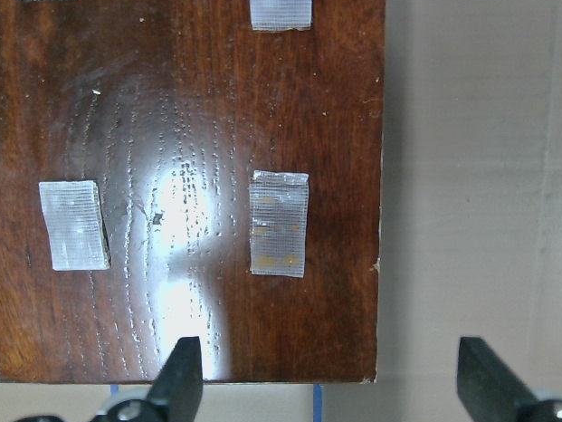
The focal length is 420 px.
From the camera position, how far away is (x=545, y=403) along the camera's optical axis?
10.4cm

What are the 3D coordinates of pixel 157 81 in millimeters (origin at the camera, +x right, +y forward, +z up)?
(-66, 226, 69)

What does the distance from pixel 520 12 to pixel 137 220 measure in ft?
1.320

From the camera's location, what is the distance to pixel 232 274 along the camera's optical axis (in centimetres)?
24.3

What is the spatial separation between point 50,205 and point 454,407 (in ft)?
1.542

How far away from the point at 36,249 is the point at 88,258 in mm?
31

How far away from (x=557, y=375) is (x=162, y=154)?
503 mm

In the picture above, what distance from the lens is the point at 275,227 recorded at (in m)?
0.237

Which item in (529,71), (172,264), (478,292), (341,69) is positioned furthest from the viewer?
(478,292)

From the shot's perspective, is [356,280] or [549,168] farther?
[549,168]

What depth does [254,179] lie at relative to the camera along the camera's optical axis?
233mm

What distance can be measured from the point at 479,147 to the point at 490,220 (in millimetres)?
78

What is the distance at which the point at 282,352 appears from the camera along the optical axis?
0.250 m

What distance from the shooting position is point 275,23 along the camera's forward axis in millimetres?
218

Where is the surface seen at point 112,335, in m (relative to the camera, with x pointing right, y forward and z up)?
(-0.101, 0.252, -0.074)

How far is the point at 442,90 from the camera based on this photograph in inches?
16.33

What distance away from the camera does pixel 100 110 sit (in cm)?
22.9

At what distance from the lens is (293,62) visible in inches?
8.73

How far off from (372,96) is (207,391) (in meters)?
0.402

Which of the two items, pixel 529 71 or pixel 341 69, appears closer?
pixel 341 69

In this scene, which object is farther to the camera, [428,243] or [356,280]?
[428,243]

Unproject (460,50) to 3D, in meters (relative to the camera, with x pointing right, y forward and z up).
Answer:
(0.175, 0.407, 0.157)

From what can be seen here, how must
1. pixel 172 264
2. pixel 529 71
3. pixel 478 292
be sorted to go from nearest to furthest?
pixel 172 264 < pixel 529 71 < pixel 478 292
